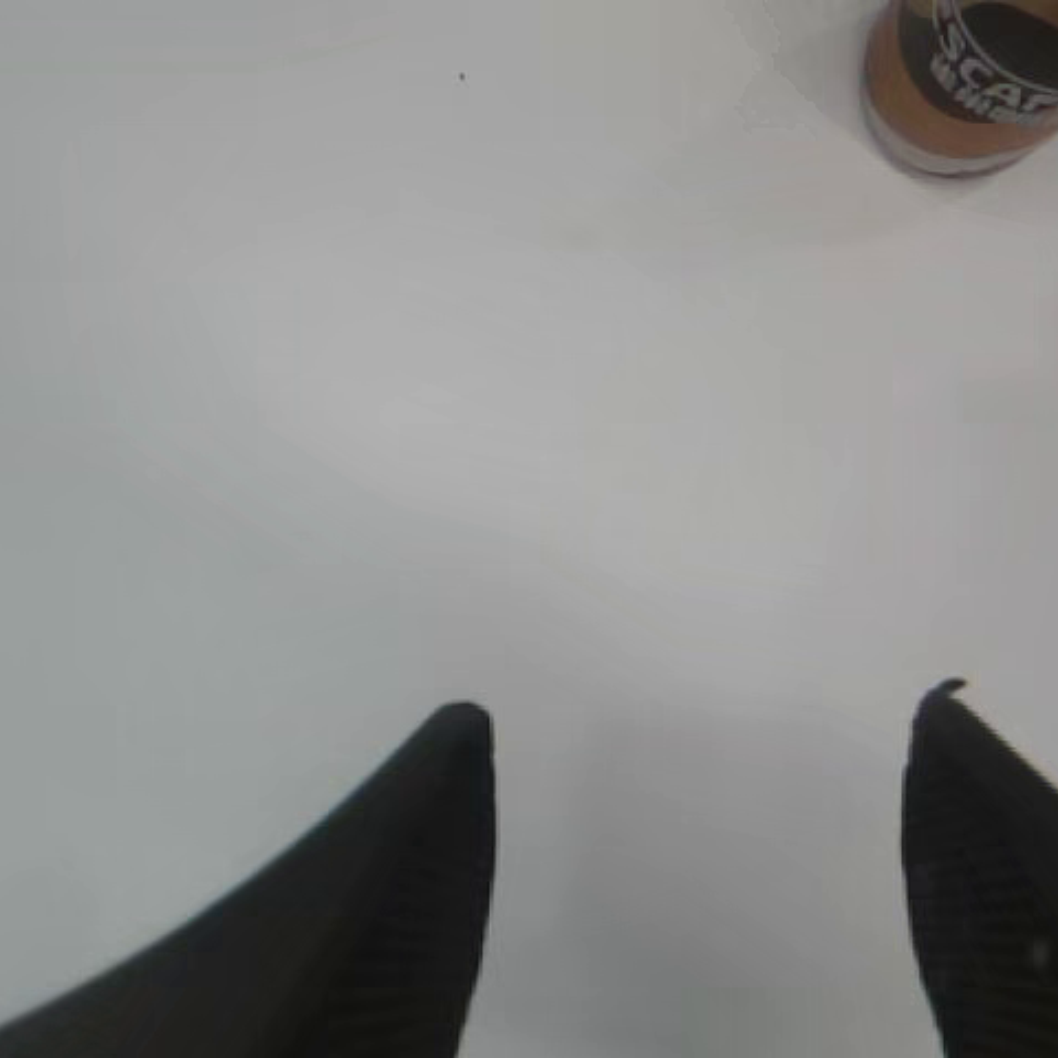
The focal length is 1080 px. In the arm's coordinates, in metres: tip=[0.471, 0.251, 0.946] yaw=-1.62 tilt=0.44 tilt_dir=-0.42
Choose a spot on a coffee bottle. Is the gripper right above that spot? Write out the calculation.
Coffee bottle: pixel (973, 82)
Where the gripper would land: (583, 630)
Offset right in the image: about 0.086 m
Offset up in the image: about 0.135 m
Image right, in the arm's axes = (cos(yaw), sin(yaw)) = (cos(-1.62), sin(-1.62)) = (-0.049, -0.999)
Image up, in the arm's axes = (-sin(yaw), cos(yaw)) = (0.999, -0.049)
Move = offset right * image right + offset up * image up = 0.086 * (-0.049, -0.999) + 0.135 * (0.999, -0.049) = (0.131, -0.093) m
Target = tip + move = (0.471, 0.251) + (0.131, -0.093) = (0.602, 0.158) m
Distance to move = sqrt(0.131^2 + (-0.093)^2) = 0.161 m
Lined up (within 0.02 m)? 0.161 >= 0.02, so no
